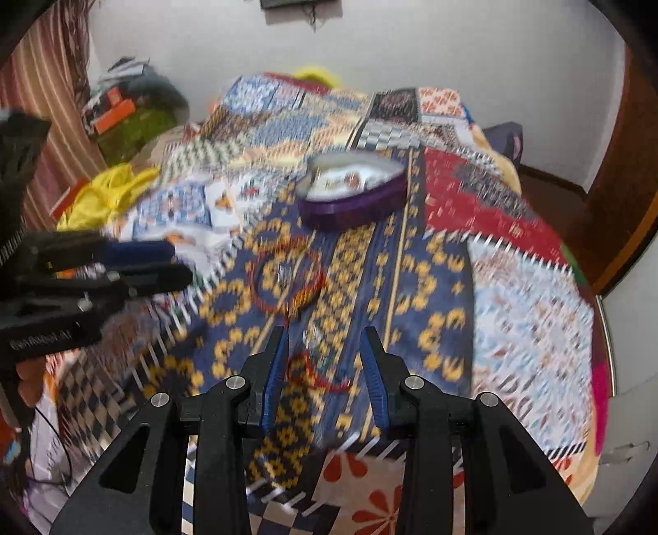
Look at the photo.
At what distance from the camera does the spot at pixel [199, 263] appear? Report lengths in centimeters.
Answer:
Around 19 centimeters
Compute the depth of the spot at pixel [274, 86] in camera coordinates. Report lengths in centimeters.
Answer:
Around 54 centimeters
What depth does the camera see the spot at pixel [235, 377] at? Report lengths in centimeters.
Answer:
Around 8 centimeters
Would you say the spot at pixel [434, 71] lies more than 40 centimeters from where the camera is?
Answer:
Yes
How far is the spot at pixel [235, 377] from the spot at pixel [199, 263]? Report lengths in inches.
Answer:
Around 6 inches
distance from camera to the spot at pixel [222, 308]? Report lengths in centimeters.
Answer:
Around 17 centimeters
